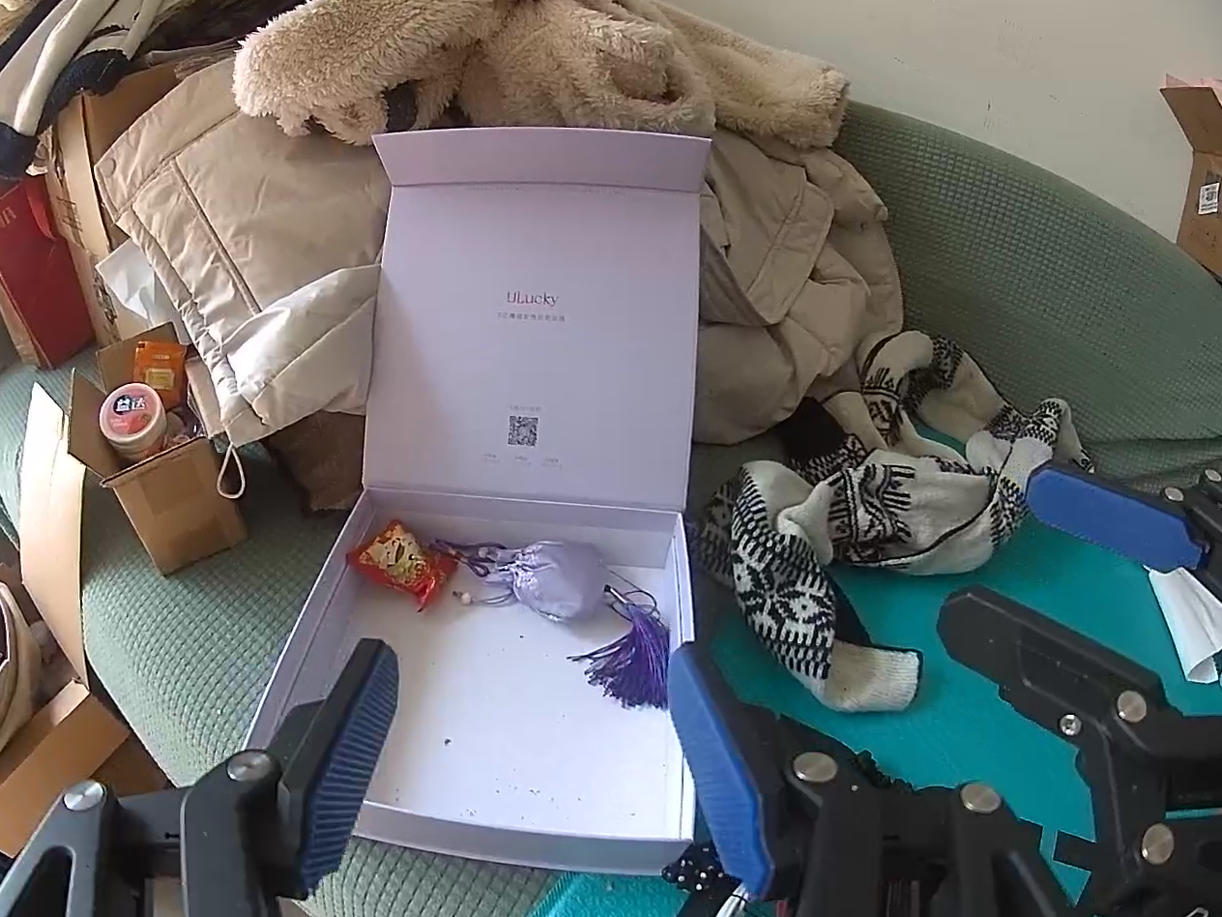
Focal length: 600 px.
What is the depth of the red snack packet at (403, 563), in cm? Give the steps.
Real span ≈ 5.9 cm
Endpoints: (370, 540), (441, 589)
Span in pixels = √((441 − 370)² + (589 − 540)²) = 86 px
Depth = focal length × real span / span in pixels = 600 × 5.9 / 86 = 41.2 cm
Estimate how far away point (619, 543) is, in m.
0.418
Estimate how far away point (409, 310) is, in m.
0.405
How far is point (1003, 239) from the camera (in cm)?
46.0
